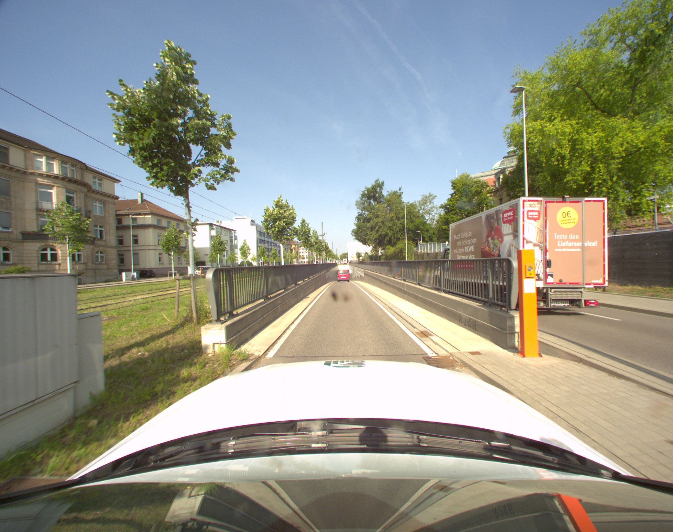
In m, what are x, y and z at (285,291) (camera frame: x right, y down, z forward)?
(-2.10, 1.00, 9.44)

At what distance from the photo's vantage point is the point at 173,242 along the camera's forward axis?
25.9m

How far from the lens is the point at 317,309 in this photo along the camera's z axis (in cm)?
924

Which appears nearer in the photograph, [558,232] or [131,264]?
[558,232]

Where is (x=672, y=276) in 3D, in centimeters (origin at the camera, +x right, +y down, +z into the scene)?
(1153, 42, 877)

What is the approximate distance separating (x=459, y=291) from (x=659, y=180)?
26.5 m

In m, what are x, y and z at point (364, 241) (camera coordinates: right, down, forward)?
(6.90, -6.81, 74.20)

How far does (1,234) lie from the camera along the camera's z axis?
90.0 ft

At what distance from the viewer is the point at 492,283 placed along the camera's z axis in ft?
16.9

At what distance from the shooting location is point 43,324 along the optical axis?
2198 mm

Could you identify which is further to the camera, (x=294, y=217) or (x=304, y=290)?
(x=294, y=217)

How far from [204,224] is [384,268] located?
66.3m

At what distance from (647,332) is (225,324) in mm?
7941

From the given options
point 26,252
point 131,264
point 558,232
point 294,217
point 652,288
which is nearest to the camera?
point 558,232

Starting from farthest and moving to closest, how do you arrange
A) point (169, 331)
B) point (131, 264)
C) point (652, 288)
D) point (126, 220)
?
1. point (126, 220)
2. point (131, 264)
3. point (652, 288)
4. point (169, 331)

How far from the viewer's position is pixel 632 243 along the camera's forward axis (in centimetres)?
995

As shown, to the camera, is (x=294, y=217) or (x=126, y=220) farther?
(x=126, y=220)

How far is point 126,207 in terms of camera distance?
169 feet

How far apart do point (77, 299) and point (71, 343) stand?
1.34 feet

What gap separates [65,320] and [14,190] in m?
44.4

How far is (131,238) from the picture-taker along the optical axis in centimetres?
4893

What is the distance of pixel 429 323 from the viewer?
647 cm

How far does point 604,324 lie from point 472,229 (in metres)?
4.07
